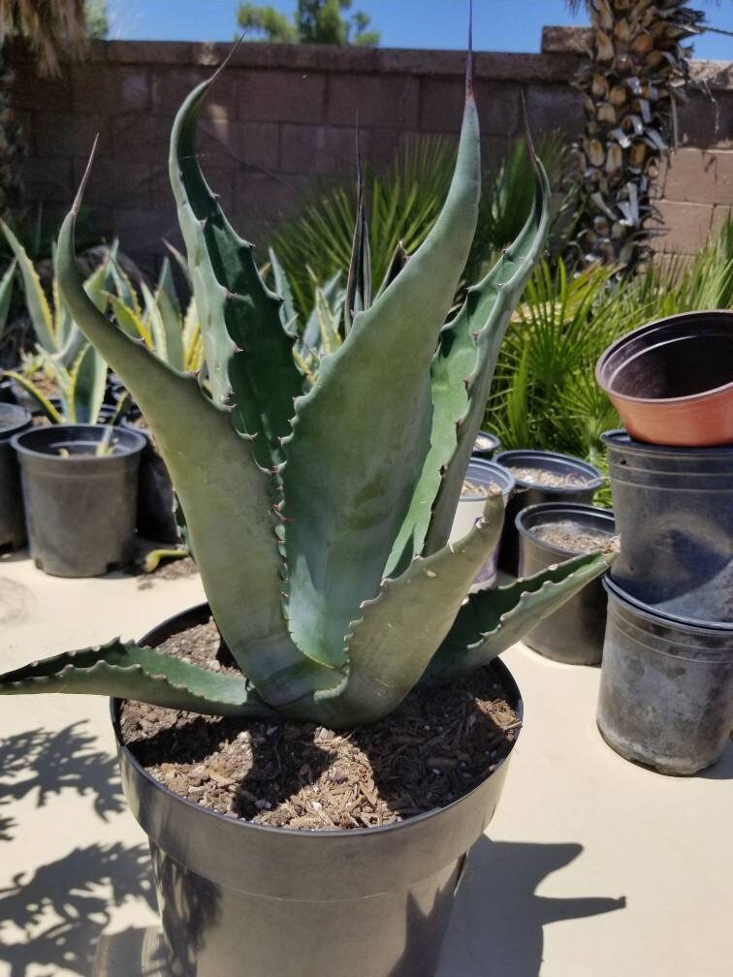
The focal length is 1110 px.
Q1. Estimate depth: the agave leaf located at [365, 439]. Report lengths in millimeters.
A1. 704 millimeters

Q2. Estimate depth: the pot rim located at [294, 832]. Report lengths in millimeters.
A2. 673 millimeters

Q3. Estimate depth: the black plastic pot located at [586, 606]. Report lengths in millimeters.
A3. 1269 millimeters

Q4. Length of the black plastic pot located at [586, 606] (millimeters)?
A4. 190 millimeters

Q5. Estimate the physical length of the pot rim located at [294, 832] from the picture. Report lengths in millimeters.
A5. 237 millimeters

